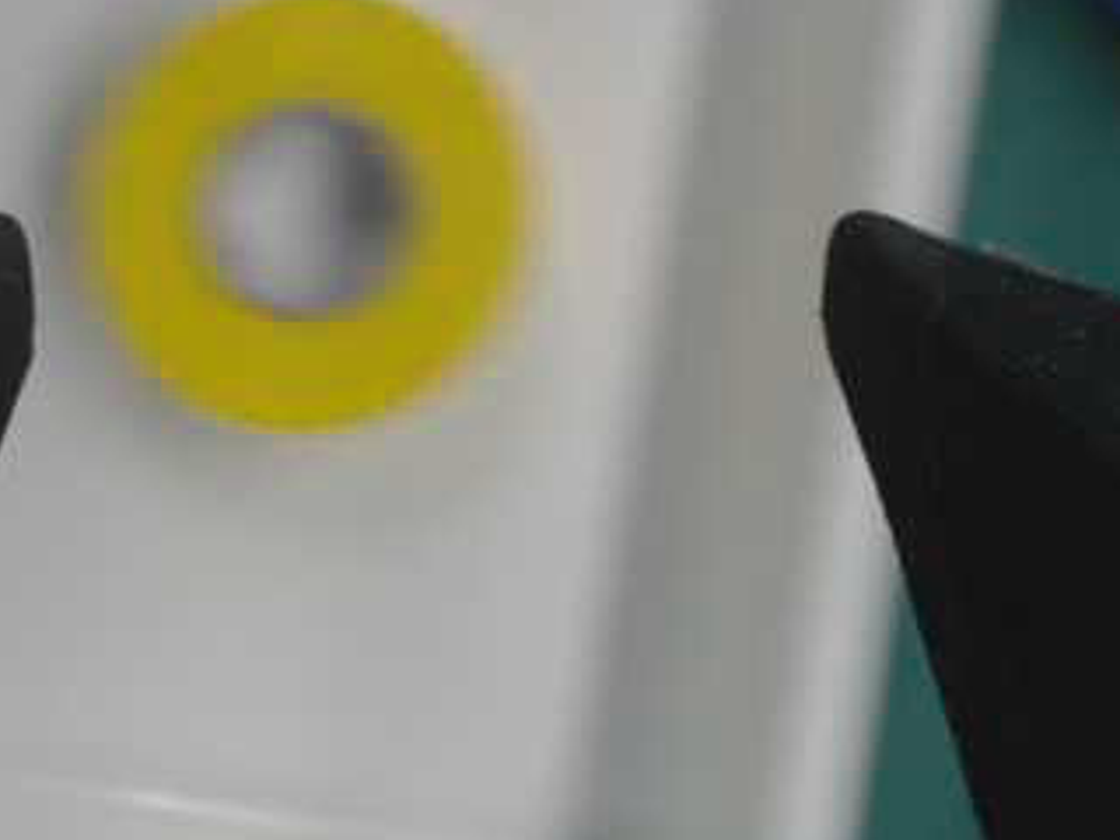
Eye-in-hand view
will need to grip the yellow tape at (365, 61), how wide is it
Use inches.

Around 2.9 inches, I'd say.

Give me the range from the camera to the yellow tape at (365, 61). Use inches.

It's about 14.5 inches away.

